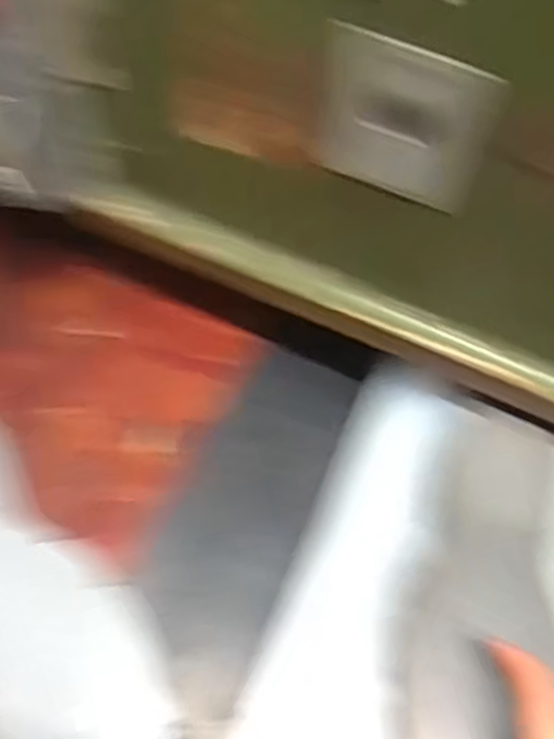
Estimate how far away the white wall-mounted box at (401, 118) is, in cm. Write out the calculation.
Edges: (326, 66), (495, 125)
Physical size ≈ 9.2 cm
Apparent size = √((495 - 326)² + (125 - 66)²) = 179 px
Focal length ≈ 750 px
Depth = focal length · physical size / apparent size = 750 · 9.2 / 179 = 38.5 cm
